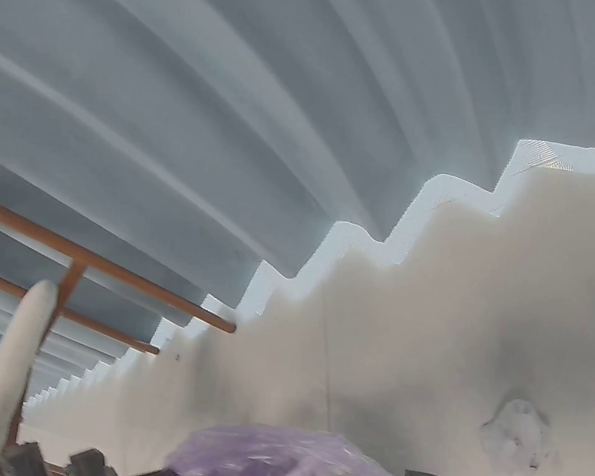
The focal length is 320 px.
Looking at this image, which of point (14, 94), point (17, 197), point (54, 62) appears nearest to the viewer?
point (54, 62)

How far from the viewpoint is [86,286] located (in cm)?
75.1

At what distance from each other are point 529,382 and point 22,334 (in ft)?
2.375

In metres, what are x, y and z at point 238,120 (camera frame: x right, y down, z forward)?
(-0.091, -0.193, 0.529)

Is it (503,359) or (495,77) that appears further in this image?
(495,77)

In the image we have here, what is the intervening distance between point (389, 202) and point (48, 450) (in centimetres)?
181.3

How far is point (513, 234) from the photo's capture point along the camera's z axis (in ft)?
1.646

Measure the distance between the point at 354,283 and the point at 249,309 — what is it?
0.279m

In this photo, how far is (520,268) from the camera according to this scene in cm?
46.0

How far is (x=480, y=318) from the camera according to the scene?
1.482 feet

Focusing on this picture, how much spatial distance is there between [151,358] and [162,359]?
67 mm

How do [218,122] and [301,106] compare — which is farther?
[218,122]

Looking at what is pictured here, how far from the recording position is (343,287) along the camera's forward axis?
65.0cm

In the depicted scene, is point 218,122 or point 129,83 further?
point 218,122

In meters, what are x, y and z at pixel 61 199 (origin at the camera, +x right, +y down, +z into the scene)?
(-0.401, -0.088, 0.488)

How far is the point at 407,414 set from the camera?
420 millimetres

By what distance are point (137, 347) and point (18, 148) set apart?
66.8cm

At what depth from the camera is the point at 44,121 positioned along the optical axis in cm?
45.0

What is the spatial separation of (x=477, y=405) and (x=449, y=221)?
13.23 inches

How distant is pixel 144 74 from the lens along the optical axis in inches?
16.75

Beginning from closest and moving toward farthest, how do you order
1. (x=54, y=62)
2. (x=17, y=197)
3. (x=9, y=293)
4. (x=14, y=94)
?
(x=54, y=62), (x=14, y=94), (x=17, y=197), (x=9, y=293)

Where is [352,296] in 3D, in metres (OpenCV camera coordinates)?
(0.108, 0.109, 0.623)

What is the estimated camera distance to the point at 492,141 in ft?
1.611
